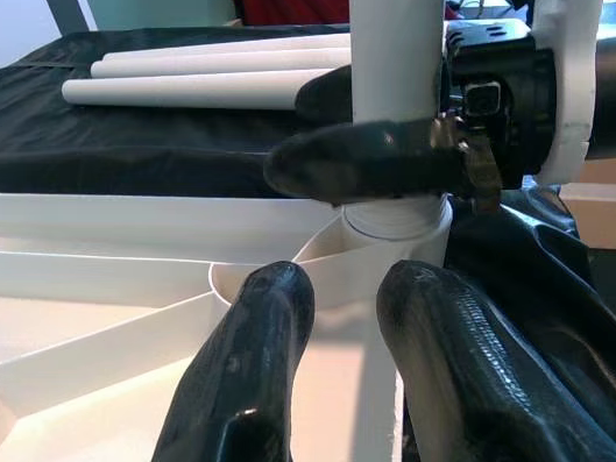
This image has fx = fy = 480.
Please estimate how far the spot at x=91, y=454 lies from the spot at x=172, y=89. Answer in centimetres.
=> approximately 34.9 centimetres
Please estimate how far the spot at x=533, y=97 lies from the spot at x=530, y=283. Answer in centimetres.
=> approximately 9.2 centimetres
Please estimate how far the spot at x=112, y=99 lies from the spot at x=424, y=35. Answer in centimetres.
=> approximately 38.6 centimetres
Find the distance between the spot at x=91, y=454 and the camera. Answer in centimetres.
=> approximately 17.1 centimetres
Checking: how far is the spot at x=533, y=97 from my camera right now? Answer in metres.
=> approximately 0.171 metres
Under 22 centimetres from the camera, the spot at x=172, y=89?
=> no
